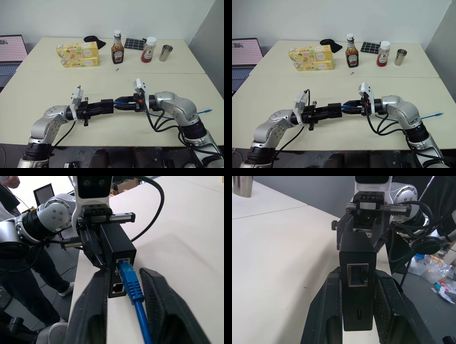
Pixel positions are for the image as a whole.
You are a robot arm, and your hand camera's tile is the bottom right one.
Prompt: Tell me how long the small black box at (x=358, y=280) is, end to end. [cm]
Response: 7 centimetres

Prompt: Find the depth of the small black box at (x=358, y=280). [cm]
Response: 8 centimetres

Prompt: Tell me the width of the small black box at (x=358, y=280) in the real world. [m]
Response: 0.02 metres

